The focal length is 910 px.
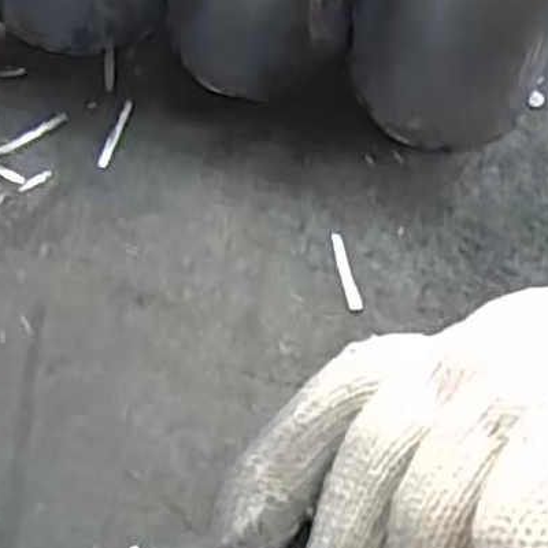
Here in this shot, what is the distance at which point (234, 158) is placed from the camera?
1.358 ft

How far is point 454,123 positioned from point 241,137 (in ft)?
0.32

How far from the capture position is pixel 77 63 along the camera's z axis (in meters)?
0.44

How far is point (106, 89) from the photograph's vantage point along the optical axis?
0.43 metres

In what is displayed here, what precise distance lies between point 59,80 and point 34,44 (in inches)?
0.96

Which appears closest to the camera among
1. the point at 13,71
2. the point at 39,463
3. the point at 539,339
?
the point at 539,339

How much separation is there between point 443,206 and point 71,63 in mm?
189

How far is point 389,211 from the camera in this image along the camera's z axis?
401 millimetres

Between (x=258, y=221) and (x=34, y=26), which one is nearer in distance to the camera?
(x=258, y=221)

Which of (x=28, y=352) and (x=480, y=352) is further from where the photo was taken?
(x=28, y=352)

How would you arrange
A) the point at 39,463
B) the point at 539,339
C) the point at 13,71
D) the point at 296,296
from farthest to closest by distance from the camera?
the point at 13,71
the point at 296,296
the point at 39,463
the point at 539,339

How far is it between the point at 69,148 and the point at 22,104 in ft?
0.11

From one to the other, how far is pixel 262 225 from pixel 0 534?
156mm

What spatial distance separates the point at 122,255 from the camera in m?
0.39

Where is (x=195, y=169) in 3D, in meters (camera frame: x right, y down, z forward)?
(-0.035, -0.047, 0.412)

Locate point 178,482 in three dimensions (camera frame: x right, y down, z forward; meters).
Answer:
(-0.034, 0.076, 0.348)

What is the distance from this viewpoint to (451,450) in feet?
0.64

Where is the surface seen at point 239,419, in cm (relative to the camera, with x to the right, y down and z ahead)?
(-1.3, 5.6, 36.1)

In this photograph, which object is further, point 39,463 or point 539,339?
point 39,463

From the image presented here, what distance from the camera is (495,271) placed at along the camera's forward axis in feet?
1.29

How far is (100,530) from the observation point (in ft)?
1.12

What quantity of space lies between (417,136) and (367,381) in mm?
213

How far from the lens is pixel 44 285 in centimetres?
38.3
